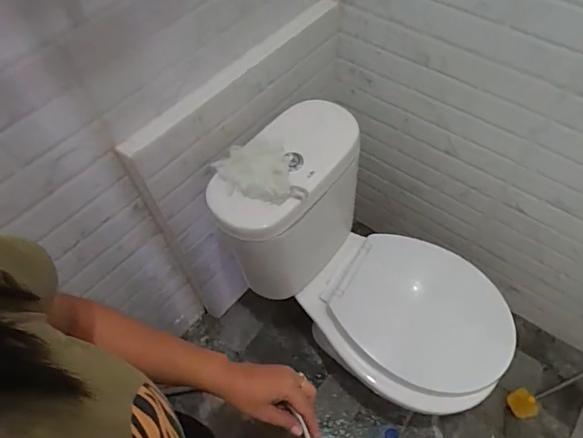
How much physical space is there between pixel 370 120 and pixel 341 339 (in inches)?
23.88

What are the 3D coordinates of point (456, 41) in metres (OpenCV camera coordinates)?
(0.349, -0.374, 0.933)

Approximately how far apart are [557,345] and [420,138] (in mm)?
843

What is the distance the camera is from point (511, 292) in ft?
4.662

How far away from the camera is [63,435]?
24.7 cm

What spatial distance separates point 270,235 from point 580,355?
45.62 inches

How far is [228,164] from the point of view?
865 millimetres

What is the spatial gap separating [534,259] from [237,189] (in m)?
0.889

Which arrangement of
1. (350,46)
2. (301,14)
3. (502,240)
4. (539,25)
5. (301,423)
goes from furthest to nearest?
(502,240) > (350,46) > (301,14) > (539,25) > (301,423)

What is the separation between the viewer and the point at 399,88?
1116 mm

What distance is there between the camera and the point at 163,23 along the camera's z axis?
73.3cm

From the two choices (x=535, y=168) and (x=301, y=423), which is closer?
(x=301, y=423)

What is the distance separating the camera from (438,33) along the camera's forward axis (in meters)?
0.947

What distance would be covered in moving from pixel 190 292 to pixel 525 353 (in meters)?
1.132

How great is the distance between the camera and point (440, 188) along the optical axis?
132.8 centimetres

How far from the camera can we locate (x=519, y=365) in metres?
1.484

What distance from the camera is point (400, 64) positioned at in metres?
1.056

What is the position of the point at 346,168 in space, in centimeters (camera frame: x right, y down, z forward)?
(11.7, -10.6, 93.6)

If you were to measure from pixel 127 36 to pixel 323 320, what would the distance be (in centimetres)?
76.6

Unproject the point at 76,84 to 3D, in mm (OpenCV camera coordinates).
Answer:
(-333, -209, 686)

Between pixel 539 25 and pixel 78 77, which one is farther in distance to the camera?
pixel 539 25

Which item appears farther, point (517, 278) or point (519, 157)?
point (517, 278)

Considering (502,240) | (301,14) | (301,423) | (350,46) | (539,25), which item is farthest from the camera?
(502,240)
